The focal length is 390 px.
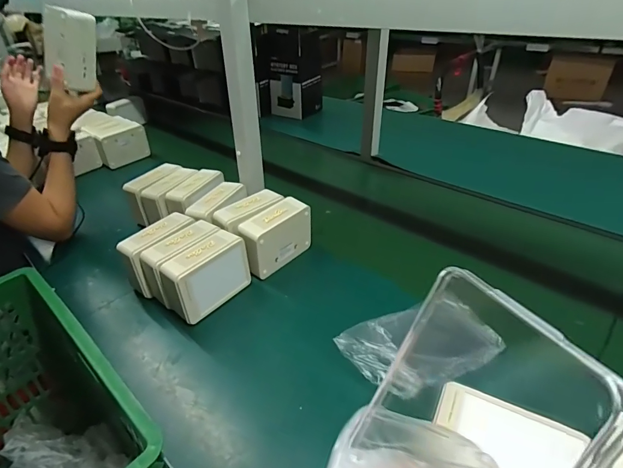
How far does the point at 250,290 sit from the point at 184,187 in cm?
26.6

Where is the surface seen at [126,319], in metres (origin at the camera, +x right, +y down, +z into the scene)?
(-0.317, 0.146, 0.630)

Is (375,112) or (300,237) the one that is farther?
(375,112)

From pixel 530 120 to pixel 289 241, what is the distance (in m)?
1.69

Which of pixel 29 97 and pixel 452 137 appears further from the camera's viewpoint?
pixel 452 137

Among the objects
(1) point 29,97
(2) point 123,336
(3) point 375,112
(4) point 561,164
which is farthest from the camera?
(4) point 561,164

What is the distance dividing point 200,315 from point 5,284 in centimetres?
34.4

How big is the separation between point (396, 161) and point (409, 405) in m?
0.97

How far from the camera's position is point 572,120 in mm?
1772

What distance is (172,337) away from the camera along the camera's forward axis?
1.963 ft

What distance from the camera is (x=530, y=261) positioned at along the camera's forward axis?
84.5 centimetres

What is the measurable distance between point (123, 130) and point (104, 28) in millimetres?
1224

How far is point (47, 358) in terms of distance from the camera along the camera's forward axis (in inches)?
28.57

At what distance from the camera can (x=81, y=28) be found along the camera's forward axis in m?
0.66

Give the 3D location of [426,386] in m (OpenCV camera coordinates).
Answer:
(0.150, 0.203, 0.530)

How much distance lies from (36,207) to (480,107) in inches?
70.53

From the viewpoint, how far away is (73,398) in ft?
2.44

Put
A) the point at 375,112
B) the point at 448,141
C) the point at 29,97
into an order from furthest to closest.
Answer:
1. the point at 448,141
2. the point at 375,112
3. the point at 29,97

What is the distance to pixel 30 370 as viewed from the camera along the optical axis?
727 millimetres

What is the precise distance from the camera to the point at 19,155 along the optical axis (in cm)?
86.0

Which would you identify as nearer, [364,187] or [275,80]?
[364,187]

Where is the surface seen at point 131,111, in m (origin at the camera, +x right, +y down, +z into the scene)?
(-0.628, -0.427, 1.286)

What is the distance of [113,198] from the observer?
107.6 centimetres
